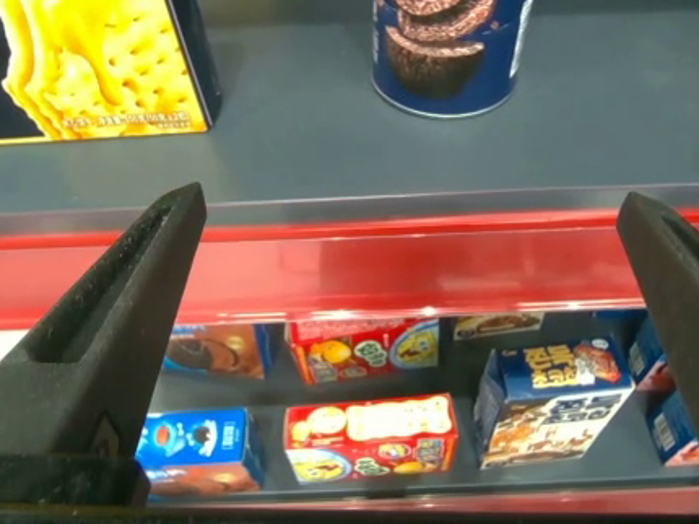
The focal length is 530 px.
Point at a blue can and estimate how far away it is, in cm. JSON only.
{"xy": [447, 20], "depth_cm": 20.7}
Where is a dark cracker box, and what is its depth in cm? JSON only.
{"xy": [30, 36], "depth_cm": 20.3}
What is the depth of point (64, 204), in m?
0.213
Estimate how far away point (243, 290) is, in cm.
21.8
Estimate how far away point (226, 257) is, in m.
0.213
